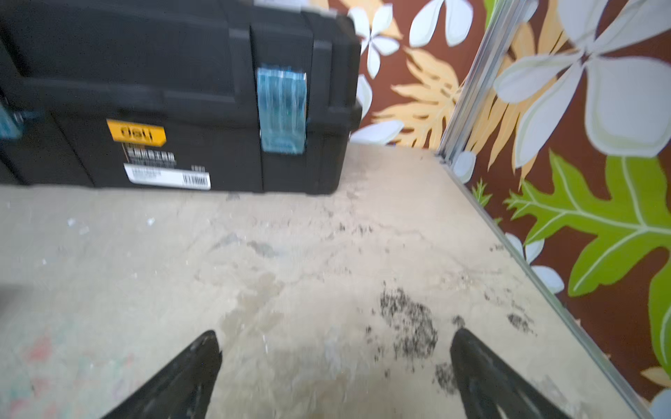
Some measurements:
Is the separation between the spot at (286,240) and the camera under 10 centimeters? No
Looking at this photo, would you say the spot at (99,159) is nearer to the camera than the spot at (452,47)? Yes
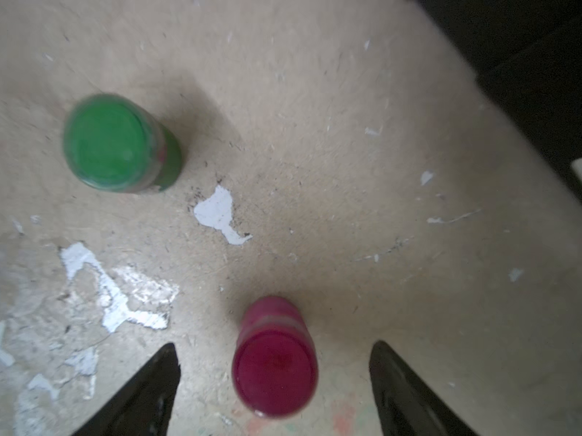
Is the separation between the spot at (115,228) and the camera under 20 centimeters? Yes
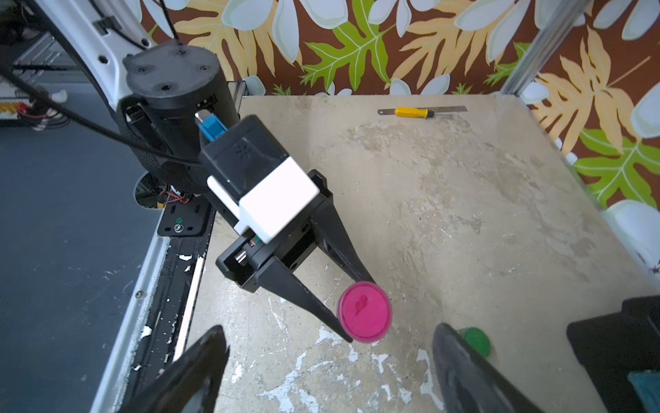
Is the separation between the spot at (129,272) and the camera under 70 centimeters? Yes
